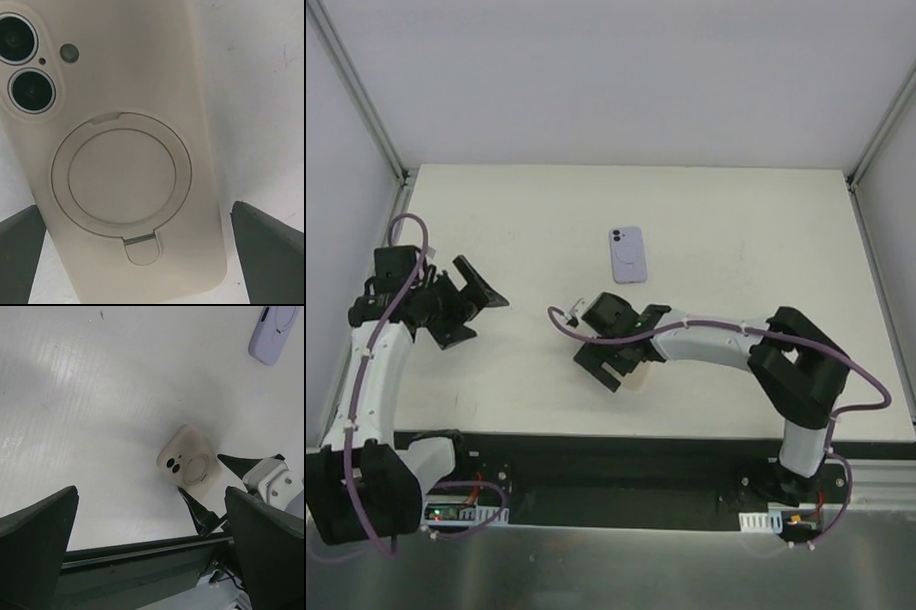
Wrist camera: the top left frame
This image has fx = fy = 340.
Distance from the fingertips to the beige phone case near column 114, row 141: 0.040m.
